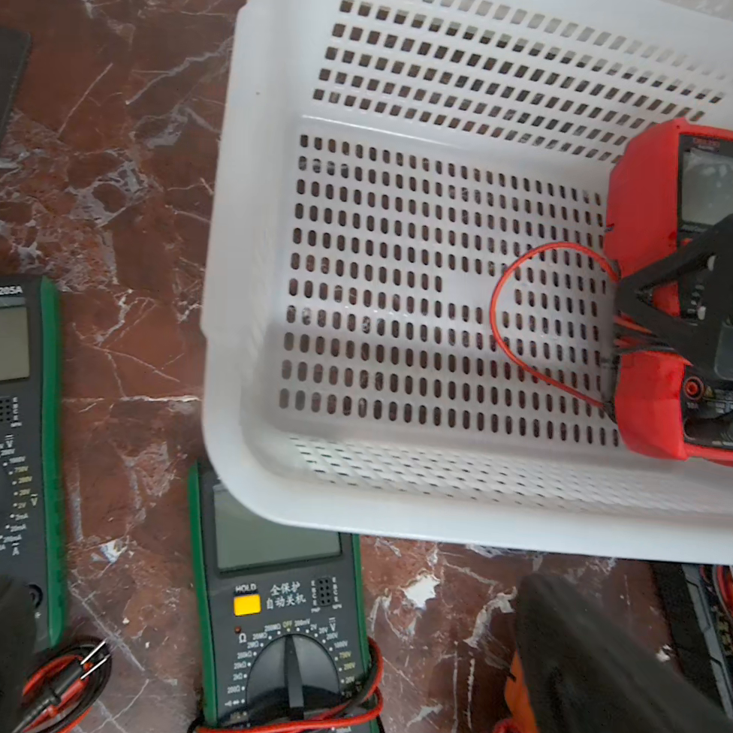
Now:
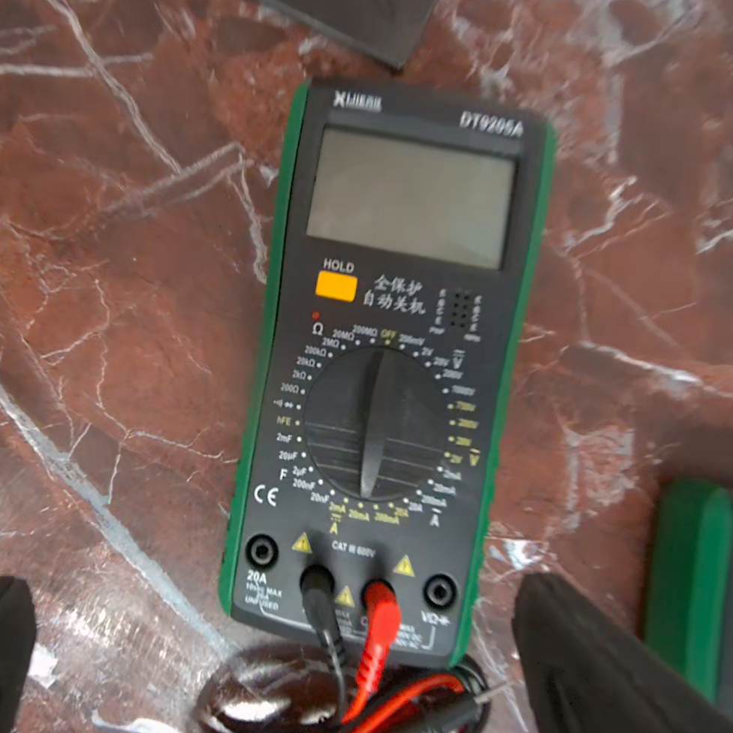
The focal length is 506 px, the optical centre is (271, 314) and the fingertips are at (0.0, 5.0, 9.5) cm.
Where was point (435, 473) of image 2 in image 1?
[9, 520]
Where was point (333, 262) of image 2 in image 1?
out of view
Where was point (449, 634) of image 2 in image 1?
[43, 625]
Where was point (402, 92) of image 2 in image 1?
out of view
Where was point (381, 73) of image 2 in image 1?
out of view
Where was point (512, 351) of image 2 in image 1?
[47, 424]
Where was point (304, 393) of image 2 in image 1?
out of view
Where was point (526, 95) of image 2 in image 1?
[52, 256]
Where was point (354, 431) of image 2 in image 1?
out of view
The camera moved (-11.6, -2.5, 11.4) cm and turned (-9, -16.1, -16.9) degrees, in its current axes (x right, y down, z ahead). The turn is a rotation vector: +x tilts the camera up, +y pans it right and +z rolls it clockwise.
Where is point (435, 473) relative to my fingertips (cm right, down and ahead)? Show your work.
Same point in image 1: (9, 520)
Lens distortion: small
With the camera's turn undone = (9, 520) rotated by (9, 16.1, 16.9) degrees = (145, 364)
Shift in x = 145 - 435 = -290 px
Pixels from centre = 145 - 271 = -126 px
Depth = (focal length * move right - pixels from centre * move ahead) / shift = (506 * (-11.6) - (-126) * 11.4) / (-290) = (-5869.6 - (-1436.4)) / (-290) = -4433.2 / (-290) = 15.3 cm
Right of the camera ~ 5.0 cm
Down from the camera ~ 4.5 cm
Offset = (right, down, depth) - fingertips = (5.0, 4.5, 15.3) - (0.0, 5.0, 9.5) = (5.0, -0.5, 5.8) cm
Is that point where the fingertips would close? no
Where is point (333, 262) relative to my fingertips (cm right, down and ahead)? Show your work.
Same point in image 1: out of view, so can't triangulate
Estimated depth ~ 16.1 cm
Right of the camera = (x - centre x) * depth / focal length = (333 - 271) * 16.1 / 506 = 2.0 cm
Down from the camera = (y - centre y) * depth / focal length = (262 - 314) * 16.1 / 506 = -1.7 cm
Offset = (right, down, depth) - fingertips = (2.0, -1.7, 16.1) - (0.0, 5.0, 9.5) = (2.0, -6.7, 6.6) cm
Is that point where the fingertips would close? no
